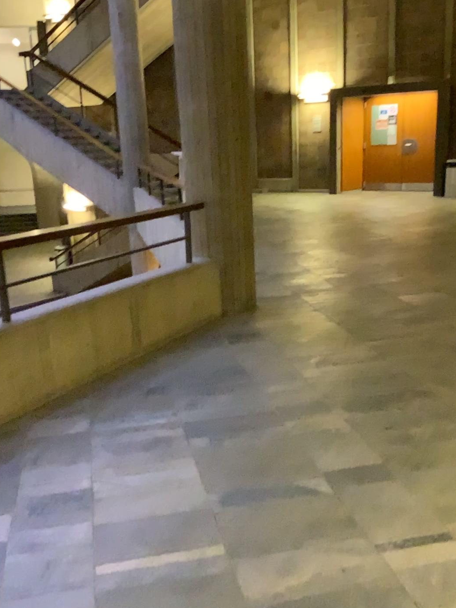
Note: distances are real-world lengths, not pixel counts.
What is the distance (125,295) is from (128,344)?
323mm

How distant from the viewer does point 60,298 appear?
162 inches

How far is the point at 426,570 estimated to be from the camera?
7.34ft

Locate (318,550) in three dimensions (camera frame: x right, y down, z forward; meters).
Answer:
(0.31, 0.86, 2.38)

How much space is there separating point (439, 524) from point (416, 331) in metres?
2.48

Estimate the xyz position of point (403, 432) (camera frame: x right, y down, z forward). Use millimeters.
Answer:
(840, 616, 3289)

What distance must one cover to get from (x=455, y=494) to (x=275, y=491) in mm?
713

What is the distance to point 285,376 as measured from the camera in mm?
4098

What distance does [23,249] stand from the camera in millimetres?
3804

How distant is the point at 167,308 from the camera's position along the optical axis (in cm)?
496

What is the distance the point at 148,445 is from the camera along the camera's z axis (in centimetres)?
330

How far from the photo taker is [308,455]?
311 centimetres

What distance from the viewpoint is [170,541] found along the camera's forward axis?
8.19ft

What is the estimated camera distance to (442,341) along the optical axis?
4612mm

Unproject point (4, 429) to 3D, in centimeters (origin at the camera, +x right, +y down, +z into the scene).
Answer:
(-114, 64, 357)

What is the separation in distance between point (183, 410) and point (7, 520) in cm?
122
